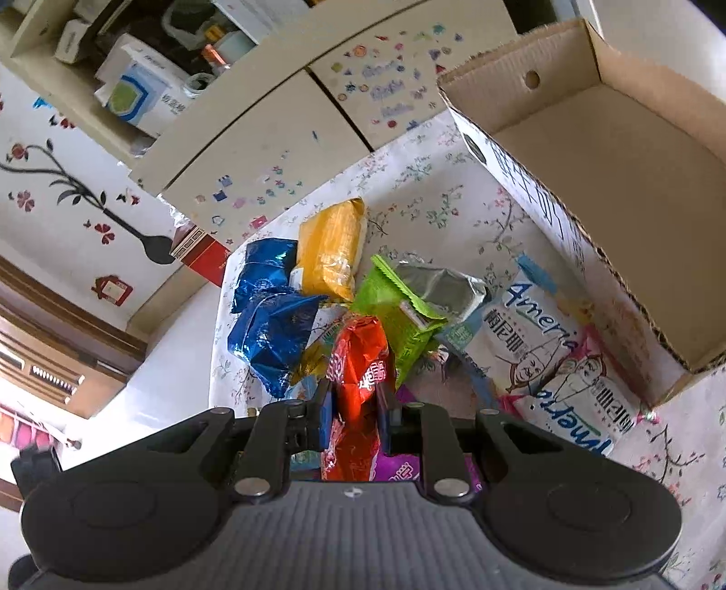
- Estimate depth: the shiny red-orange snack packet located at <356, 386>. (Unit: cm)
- It's about 12.0 cm away.
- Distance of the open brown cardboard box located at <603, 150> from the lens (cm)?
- Approximately 19.9 cm.
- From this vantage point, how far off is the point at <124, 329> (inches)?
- The point at <124, 329> sits about 48.4 in away.
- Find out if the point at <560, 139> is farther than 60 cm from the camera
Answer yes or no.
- no
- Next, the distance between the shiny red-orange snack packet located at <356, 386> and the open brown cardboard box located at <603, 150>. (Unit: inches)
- Roughly 10.8 in.
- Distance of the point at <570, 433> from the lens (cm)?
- 12.6 cm from the camera.
